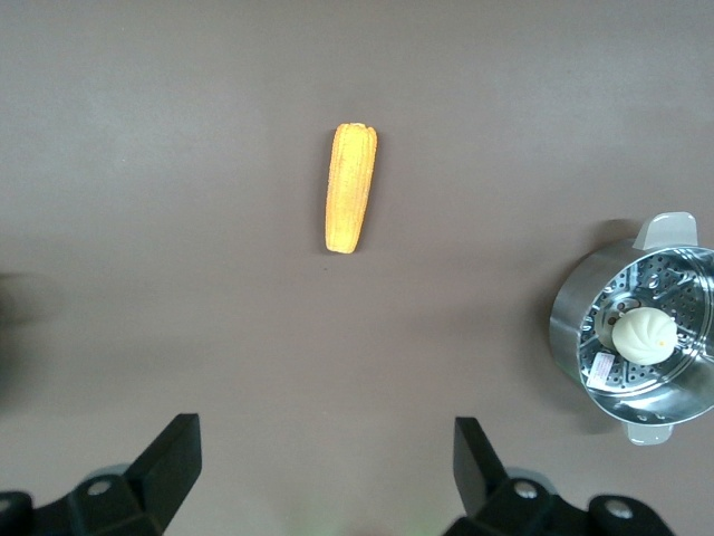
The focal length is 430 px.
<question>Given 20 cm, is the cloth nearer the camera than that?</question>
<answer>Not visible</answer>
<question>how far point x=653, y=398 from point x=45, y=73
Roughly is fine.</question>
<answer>90 cm</answer>
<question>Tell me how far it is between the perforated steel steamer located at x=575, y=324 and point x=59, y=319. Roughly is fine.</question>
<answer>67 cm</answer>
